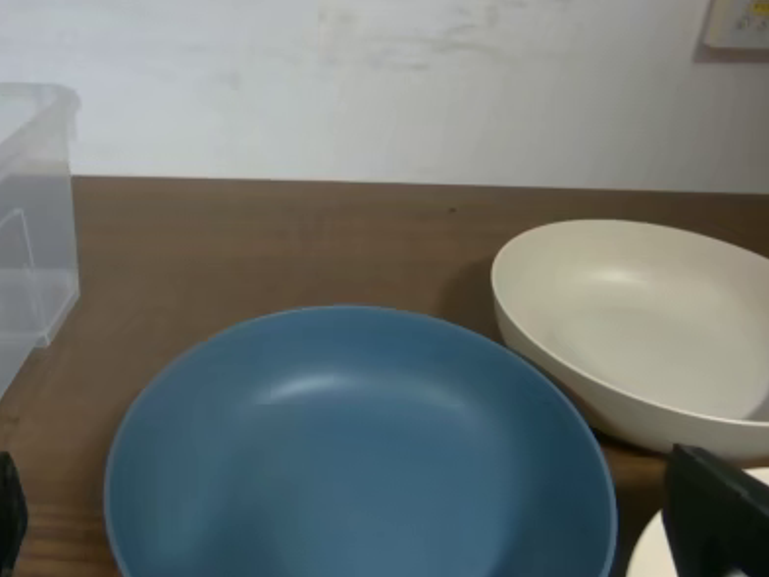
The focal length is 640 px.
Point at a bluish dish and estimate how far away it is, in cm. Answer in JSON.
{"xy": [358, 468], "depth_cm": 31.4}
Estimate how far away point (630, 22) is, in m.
0.560
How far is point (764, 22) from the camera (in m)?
0.547
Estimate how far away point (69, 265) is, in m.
0.414
